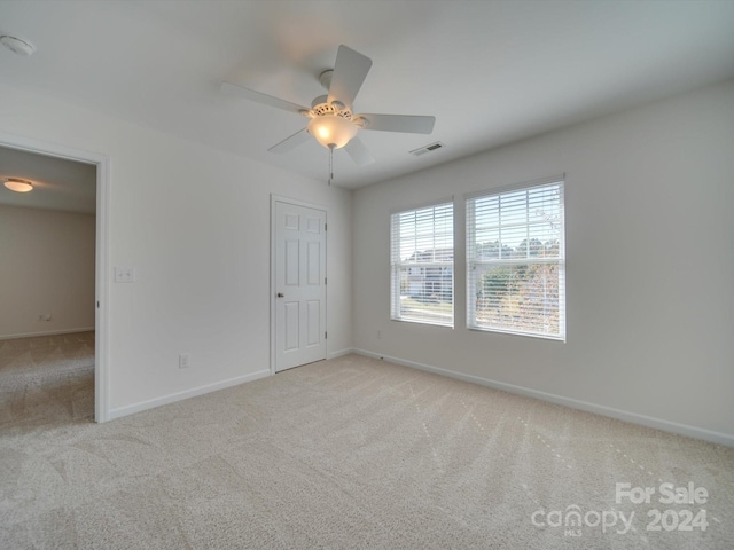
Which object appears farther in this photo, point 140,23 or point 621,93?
point 621,93

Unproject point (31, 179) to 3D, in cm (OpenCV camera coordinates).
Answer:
(-462, -132, 408)

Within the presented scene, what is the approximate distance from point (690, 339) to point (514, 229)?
1539 millimetres

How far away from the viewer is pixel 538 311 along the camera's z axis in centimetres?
288

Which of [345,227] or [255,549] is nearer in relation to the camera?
[255,549]

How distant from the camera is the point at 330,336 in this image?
14.2ft

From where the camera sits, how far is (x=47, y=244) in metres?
5.81

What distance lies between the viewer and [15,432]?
2.21 meters

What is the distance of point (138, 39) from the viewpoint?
166 cm

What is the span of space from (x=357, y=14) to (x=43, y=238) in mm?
7591

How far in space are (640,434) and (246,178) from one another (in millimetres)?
4287

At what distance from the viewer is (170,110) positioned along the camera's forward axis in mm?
2391

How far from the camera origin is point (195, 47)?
67.7 inches

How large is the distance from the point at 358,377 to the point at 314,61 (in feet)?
9.91

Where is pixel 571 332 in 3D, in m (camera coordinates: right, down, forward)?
(1.85, 0.52, 2.67)

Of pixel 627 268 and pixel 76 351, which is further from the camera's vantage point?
pixel 76 351

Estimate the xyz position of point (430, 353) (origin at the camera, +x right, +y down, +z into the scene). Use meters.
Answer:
(0.79, 0.98, 3.68)

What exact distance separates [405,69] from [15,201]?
7212mm

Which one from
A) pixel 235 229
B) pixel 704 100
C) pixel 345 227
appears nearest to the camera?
pixel 704 100

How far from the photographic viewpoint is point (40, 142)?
2209mm

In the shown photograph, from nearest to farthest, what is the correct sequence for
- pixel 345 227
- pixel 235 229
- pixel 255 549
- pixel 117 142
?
pixel 255 549
pixel 117 142
pixel 235 229
pixel 345 227

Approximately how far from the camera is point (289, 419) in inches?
97.2

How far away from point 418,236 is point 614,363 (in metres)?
2.34
